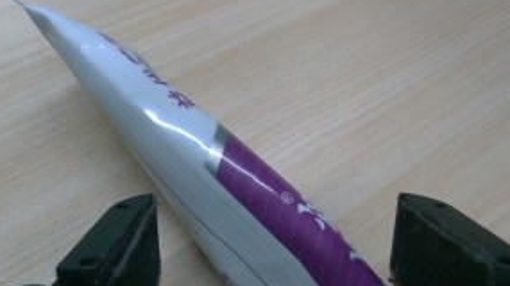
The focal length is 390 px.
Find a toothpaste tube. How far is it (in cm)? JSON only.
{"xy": [306, 285], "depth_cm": 9.5}
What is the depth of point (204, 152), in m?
0.10
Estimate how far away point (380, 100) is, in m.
0.15
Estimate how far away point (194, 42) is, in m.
0.15
